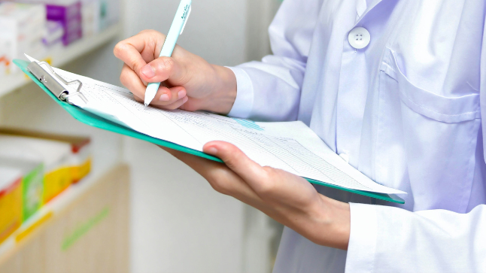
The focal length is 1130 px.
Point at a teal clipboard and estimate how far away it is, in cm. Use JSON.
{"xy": [155, 141], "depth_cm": 87.9}
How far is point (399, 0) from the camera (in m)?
0.956
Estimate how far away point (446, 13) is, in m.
0.908
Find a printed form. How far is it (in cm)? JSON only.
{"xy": [225, 128], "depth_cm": 96.2}
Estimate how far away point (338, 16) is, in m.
1.001
